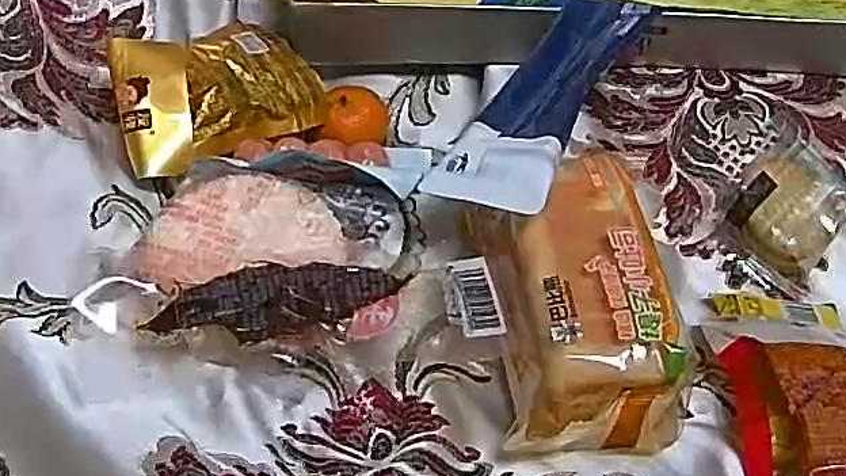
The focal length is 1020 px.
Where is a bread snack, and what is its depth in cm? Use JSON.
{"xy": [601, 365], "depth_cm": 31.0}
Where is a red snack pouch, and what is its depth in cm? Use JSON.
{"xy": [835, 463], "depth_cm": 28.2}
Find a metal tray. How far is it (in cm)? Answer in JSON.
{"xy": [338, 34], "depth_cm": 47.2}
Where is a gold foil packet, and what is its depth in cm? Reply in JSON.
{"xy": [187, 102], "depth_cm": 39.8}
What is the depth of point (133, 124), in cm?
39.5
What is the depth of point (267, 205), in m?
0.375
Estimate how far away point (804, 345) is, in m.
0.351
